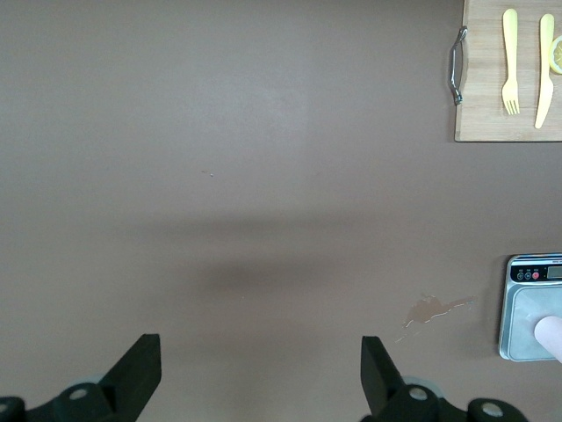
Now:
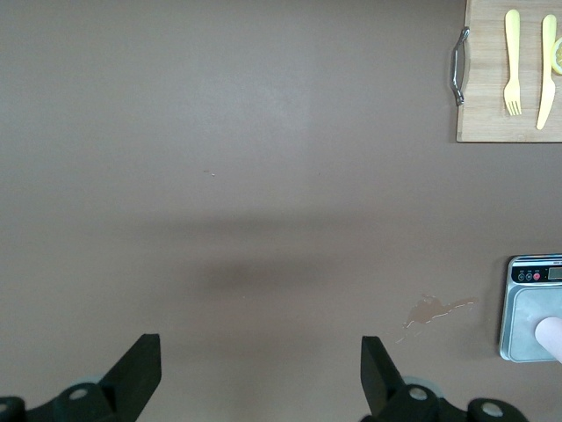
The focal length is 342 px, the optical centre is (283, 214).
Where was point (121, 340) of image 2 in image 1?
[121, 341]
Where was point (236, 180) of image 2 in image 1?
[235, 180]
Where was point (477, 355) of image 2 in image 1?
[476, 354]
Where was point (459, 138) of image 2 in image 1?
[458, 137]
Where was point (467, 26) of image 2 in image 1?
[465, 26]
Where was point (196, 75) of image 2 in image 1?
[194, 75]
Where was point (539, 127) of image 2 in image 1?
[537, 127]
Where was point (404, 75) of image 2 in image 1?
[402, 74]
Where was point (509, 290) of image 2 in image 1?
[508, 289]
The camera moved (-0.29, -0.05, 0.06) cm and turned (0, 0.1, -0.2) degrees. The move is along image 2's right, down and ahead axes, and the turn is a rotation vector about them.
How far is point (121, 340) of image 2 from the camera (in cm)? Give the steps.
In image 1: (121, 341)
Lens distortion: small
With the camera's turn undone = (121, 341) rotated by (0, -0.1, 0.2) degrees = (120, 341)
Parallax in x = 120 - 121 = -1 px, too small to triangulate
Estimated depth ~ 58.8 cm
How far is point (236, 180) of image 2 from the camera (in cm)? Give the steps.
In image 1: (235, 180)
Lens distortion: small
With the camera's turn undone = (235, 180) rotated by (0, -0.1, 0.2) degrees = (235, 180)
Parallax in x = 235 - 236 = -1 px, too small to triangulate
Estimated depth ~ 55.3 cm
